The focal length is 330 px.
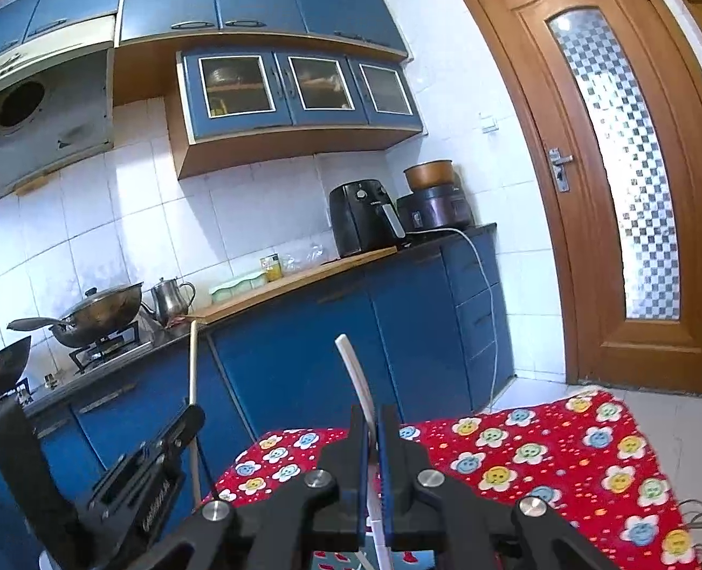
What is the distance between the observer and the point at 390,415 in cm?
10.9

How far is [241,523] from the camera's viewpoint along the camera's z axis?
0.06 meters

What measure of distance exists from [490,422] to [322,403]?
0.56 m

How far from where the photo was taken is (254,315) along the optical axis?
0.76 metres

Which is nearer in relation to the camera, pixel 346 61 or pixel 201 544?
pixel 201 544

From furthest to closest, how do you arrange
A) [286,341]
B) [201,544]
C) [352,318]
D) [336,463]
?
[352,318], [286,341], [336,463], [201,544]

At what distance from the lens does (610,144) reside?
87.0 cm

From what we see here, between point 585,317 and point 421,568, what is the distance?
4.461 feet

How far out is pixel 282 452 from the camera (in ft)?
1.48

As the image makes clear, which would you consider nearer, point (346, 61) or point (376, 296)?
point (376, 296)

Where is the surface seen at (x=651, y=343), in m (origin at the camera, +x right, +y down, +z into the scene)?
(1.192, 0.181, 0.897)

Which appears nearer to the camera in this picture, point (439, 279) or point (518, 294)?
point (439, 279)

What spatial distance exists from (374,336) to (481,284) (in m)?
0.62

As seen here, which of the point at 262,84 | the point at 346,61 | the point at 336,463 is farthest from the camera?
the point at 346,61

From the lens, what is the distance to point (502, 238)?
1372 mm

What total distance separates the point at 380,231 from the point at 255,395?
0.75 metres

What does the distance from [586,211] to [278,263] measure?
4.037ft

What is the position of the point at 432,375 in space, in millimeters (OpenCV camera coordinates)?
(287, 317, 1116)

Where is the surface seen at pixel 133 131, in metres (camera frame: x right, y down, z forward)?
(-0.862, -0.643, 1.007)

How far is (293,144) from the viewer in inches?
48.94

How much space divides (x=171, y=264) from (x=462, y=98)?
55.31 inches

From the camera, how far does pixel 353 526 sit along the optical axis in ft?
0.20

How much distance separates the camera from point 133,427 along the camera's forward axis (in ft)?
1.84
